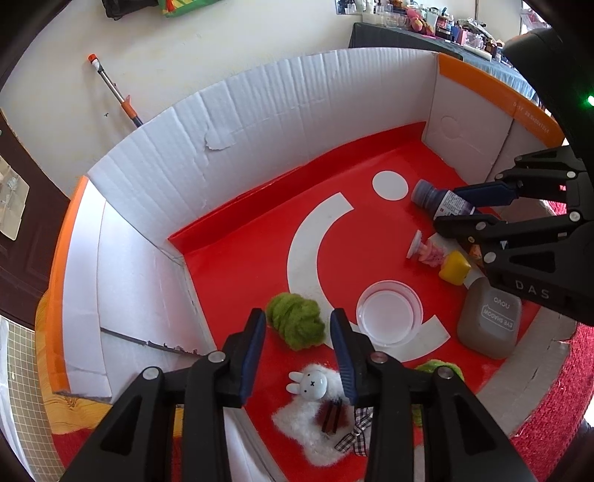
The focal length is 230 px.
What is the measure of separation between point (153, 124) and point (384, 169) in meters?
0.180

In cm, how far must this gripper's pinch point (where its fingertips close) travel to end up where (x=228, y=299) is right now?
5.1

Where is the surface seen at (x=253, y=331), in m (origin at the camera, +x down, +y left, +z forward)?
(0.034, 0.020, 0.096)

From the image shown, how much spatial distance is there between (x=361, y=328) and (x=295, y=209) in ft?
0.327

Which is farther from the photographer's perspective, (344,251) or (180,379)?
(344,251)

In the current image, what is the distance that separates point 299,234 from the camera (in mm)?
165

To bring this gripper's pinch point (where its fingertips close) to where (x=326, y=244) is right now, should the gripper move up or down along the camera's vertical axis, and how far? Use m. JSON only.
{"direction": "up", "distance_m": 0.043}

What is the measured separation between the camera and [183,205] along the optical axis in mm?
137

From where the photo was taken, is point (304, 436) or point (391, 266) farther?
point (391, 266)

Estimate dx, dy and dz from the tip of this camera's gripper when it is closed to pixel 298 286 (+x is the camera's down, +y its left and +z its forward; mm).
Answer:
(-14, -1, 17)

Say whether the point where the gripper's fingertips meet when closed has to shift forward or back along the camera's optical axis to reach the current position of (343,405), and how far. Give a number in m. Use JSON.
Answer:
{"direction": "back", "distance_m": 0.034}

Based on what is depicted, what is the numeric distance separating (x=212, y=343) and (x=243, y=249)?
0.071m

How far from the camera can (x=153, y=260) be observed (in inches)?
5.19

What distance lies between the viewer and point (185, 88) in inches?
28.73

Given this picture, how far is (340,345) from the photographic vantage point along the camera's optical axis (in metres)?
0.091

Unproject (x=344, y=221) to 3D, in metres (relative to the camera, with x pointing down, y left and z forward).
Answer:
(-0.025, -0.035, 0.165)

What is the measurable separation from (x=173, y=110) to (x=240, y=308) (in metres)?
0.129

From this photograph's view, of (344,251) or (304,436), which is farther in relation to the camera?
(344,251)

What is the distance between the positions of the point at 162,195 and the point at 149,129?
0.148ft

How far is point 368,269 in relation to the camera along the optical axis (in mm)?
147

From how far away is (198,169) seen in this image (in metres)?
0.125

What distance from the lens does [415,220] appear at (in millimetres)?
158

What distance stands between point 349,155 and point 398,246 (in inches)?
3.32

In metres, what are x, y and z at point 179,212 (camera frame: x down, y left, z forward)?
(-0.029, 0.080, 0.139)

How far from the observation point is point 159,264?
0.136 metres

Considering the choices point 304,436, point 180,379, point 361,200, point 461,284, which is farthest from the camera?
point 361,200

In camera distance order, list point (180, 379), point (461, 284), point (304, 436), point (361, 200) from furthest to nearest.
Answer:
1. point (361, 200)
2. point (461, 284)
3. point (304, 436)
4. point (180, 379)
